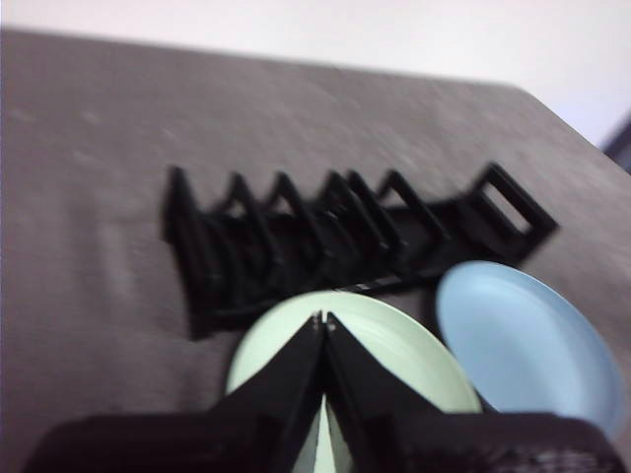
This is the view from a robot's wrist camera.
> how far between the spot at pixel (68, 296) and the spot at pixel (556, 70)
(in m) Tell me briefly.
Roughly 1.17 m.
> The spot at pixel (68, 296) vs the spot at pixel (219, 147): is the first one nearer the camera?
Yes
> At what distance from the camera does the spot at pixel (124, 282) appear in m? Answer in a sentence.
I'd say 0.36 m.
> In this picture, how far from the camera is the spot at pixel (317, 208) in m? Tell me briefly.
About 0.46 m.
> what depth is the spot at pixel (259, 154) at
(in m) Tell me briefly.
About 0.55 m from the camera.
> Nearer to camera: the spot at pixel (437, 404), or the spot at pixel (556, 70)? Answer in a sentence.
Pretty sure it's the spot at pixel (437, 404).
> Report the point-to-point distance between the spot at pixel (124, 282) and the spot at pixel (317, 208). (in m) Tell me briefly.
Best guess: 0.19 m.
